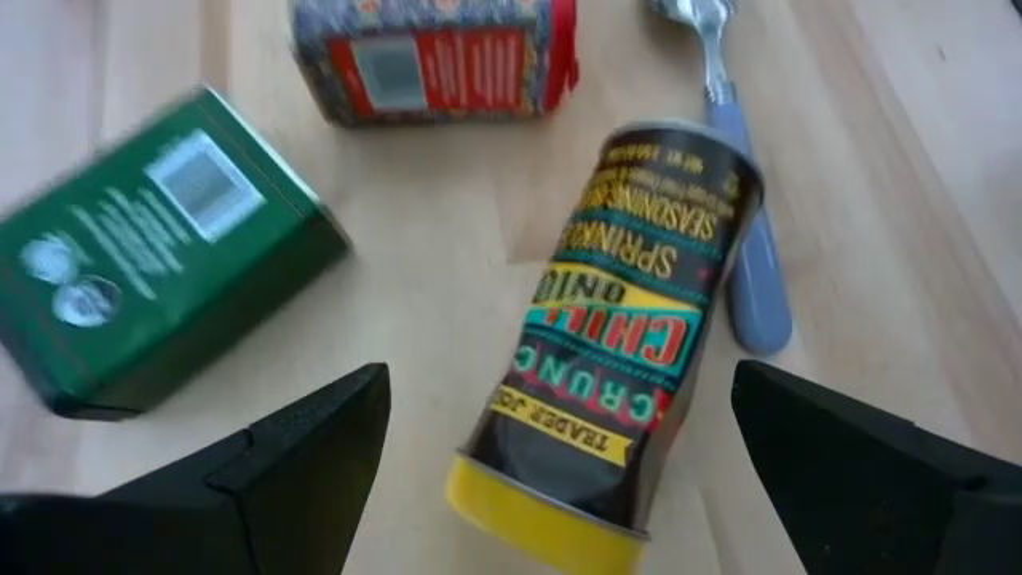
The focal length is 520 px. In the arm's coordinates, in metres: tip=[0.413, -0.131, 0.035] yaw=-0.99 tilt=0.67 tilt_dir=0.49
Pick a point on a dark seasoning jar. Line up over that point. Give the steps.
Dark seasoning jar: pixel (629, 360)
Going straight down, the gripper lands at: (560, 385)
Offset right in the image ≈ 0.015 m
Offset up in the image ≈ 0.005 m
Image right, in the arm's axes = (cos(yaw), sin(yaw)) = (cos(-0.99), sin(-0.99)) = (0.549, -0.836)
Image up, in the arm's axes = (-sin(yaw), cos(yaw)) = (0.836, 0.549)
Move = offset right × image right + offset up × image up = 0.015 × (0.549, -0.836) + 0.005 × (0.836, 0.549) = (0.012, -0.010) m
Target = tip + move = (0.413, -0.131) + (0.012, -0.010) = (0.425, -0.141) m
Length of the move = √(0.012² + (-0.010)²) = 0.016 m
Lined up before the move (within 0.02 m)? 0.016 < 0.02, so yes
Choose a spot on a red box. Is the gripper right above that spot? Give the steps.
Red box: pixel (431, 58)
Going straight down, the gripper lands at: (560, 385)
Offset right in the image ≈ -0.034 m
Offset up in the image ≈ 0.103 m
Image right, in the arm's axes = (cos(yaw), sin(yaw)) = (cos(-0.99), sin(-0.99)) = (0.549, -0.836)
Image up, in the arm's axes = (-sin(yaw), cos(yaw)) = (0.836, 0.549)
Move = offset right × image right + offset up × image up = -0.034 × (0.549, -0.836) + 0.103 × (0.836, 0.549) = (0.067, 0.085) m
Target = tip + move = (0.413, -0.131) + (0.067, 0.085) = (0.480, -0.046) m
Length of the move = √(0.067² + 0.085²) = 0.108 m
Lined up (within 0.02 m)? 0.108 ≥ 0.02, so no
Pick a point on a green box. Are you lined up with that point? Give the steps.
Green box: pixel (152, 254)
Going straight down, the gripper lands at: (560, 385)
Offset right in the image ≈ -0.108 m
Offset up in the image ≈ 0.037 m
Image right, in the arm's axes = (cos(yaw), sin(yaw)) = (cos(-0.99), sin(-0.99)) = (0.549, -0.836)
Image up, in the arm's axes = (-sin(yaw), cos(yaw)) = (0.836, 0.549)
Move = offset right × image right + offset up × image up = -0.108 × (0.549, -0.836) + 0.037 × (0.836, 0.549) = (-0.028, 0.111) m
Target = tip + move = (0.413, -0.131) + (-0.028, 0.111) = (0.385, -0.020) m
Length of the move = √((-0.028)² + 0.111²) = 0.114 m
Lined up (within 0.02 m)? 0.114 ≥ 0.02, so no
